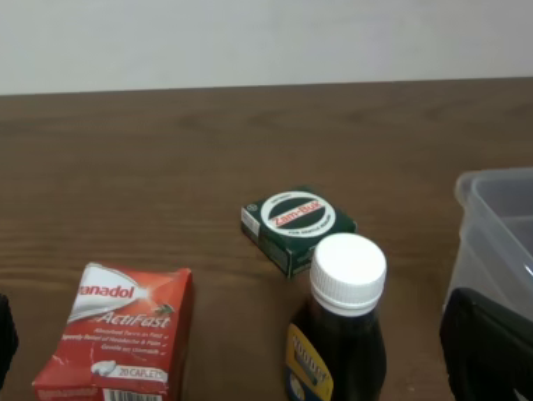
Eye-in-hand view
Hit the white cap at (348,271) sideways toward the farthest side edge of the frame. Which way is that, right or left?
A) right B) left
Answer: B
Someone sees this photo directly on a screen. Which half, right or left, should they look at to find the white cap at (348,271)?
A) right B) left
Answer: A
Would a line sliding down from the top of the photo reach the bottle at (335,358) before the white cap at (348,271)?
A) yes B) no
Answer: B
